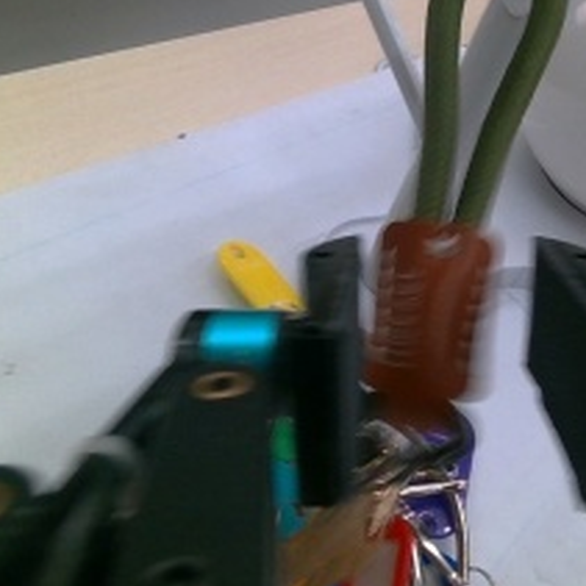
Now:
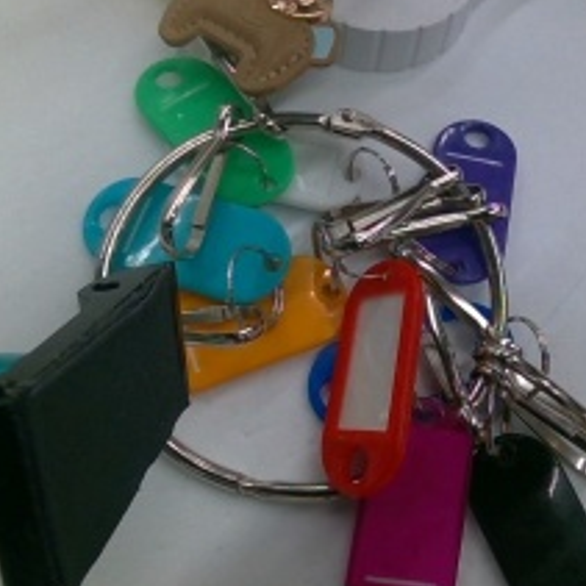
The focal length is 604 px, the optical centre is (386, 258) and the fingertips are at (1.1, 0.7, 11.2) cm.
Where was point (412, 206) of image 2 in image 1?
[409, 473]
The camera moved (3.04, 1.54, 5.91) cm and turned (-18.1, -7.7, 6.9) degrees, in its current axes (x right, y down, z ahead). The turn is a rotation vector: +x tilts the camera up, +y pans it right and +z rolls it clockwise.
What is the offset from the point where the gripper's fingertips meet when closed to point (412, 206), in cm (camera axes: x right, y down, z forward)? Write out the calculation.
Same point in image 1: (409, 473)
Lens distortion: small
Without the rotation = (409, 473) rotated by (18.1, 7.7, -6.9) degrees = (502, 267)
Disparity in x = 502 - 412 = 90 px
Pixels from centre = 502 - 386 = 116 px
Depth = (focal length · move right - pixels from centre · move ahead) / disparity = (604 · 3.04 - 116 · 5.91) / 90 = (1836.16 - 685.56) / 90 = 1150.6 / 90 = 12.8 cm
Right of the camera = (x - centre x) · depth / focal length = (412 - 386) · 12.8 / 604 = 0.6 cm
Down from the camera = (y - centre y) · depth / focal length = (206 - 258) · 12.8 / 604 = -1.1 cm
Offset = (right, down, depth) - fingertips = (0.6, -1.1, 12.8) - (1.1, 0.7, 11.2) = (-0.5, -1.8, 1.6) cm
Is that point where the fingertips would close? no
